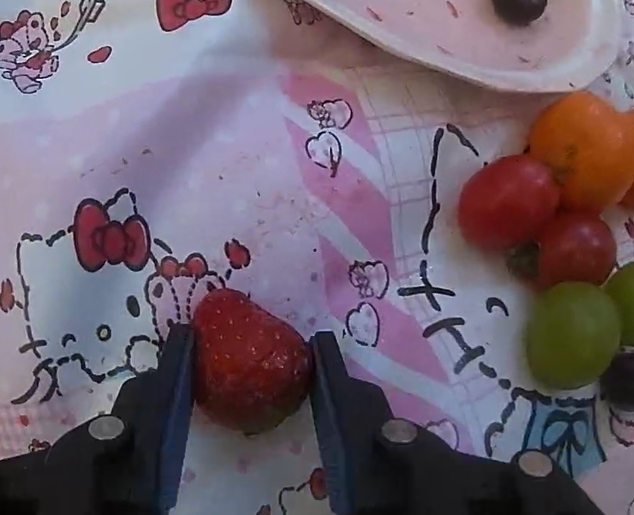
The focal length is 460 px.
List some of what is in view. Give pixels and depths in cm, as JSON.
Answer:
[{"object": "red strawberry", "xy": [252, 361], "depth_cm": 10.6}, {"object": "white plate", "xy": [576, 62], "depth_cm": 15.5}, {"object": "pink cartoon-print bedsheet", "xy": [24, 85], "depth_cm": 12.2}]

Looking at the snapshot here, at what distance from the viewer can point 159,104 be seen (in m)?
0.124

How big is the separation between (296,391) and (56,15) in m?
0.154

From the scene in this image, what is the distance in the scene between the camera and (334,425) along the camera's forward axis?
0.087 m

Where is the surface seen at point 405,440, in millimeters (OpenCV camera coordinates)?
(17, 34, 80)

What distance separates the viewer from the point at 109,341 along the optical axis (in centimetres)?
11.6

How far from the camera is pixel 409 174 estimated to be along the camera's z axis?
0.478 feet

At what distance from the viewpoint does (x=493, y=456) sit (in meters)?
0.118

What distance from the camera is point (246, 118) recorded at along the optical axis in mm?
136

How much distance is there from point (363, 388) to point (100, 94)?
0.112m

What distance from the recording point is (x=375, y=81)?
14.8cm

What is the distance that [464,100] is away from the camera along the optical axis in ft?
0.508

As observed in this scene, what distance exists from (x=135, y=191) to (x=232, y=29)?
0.062 metres

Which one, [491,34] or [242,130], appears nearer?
[242,130]

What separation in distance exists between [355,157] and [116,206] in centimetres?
7.3

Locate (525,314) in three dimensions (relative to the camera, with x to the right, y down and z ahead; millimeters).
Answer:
(70, 19, 141)

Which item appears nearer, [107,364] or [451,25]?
[107,364]

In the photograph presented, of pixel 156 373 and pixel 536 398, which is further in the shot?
pixel 536 398
